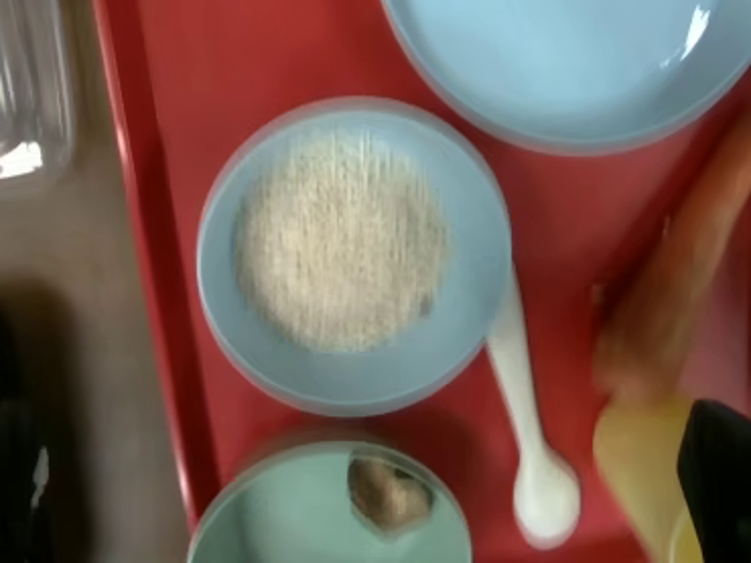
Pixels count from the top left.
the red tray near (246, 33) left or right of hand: Left.
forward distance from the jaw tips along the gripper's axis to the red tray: 0.20 m.
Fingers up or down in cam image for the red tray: Up.
